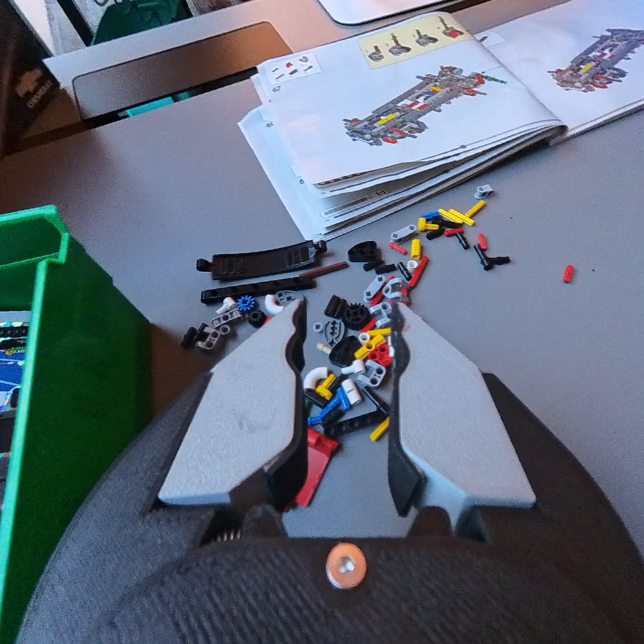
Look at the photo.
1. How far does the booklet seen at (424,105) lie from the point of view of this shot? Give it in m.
roughly 0.322m
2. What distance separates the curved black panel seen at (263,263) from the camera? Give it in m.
roughly 0.278m
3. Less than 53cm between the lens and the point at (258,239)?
yep
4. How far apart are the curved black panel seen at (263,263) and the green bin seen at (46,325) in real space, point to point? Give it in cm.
roughly 15.1cm
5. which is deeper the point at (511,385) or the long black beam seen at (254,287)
the long black beam seen at (254,287)
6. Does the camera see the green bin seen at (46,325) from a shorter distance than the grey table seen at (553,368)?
yep
